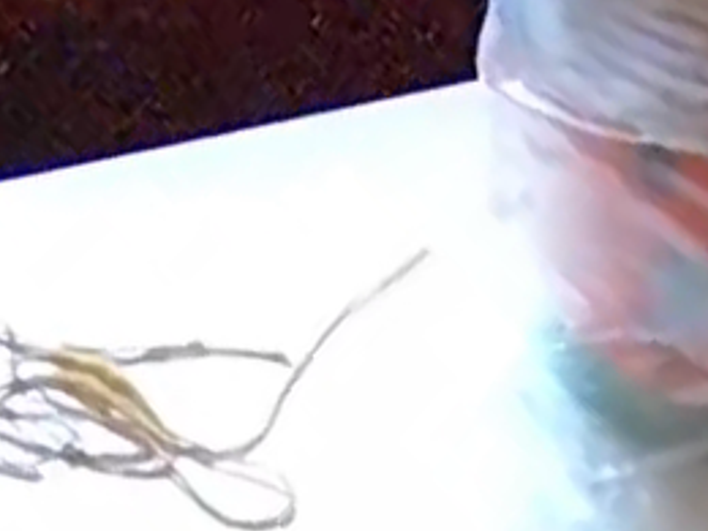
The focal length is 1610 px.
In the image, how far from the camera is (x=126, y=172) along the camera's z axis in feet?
2.21

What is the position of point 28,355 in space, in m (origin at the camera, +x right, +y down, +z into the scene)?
(-0.114, 0.031, 0.569)

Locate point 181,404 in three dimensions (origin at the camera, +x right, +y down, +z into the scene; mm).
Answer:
(-59, 48, 555)

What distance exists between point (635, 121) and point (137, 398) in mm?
202

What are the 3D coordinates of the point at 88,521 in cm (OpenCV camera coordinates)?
(-8.3, 8.0, 51.0)

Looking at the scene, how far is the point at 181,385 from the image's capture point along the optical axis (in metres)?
0.56

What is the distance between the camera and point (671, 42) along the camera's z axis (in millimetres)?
442

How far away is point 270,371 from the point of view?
57.4cm

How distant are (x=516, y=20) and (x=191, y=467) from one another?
0.18 metres

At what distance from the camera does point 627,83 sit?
0.46 metres

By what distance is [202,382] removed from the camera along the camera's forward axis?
567mm

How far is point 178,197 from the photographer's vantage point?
0.68 metres

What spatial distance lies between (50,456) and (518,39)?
0.20 meters

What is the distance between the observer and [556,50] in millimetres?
471

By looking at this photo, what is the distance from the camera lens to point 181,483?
526mm

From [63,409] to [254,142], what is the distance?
7.35 inches
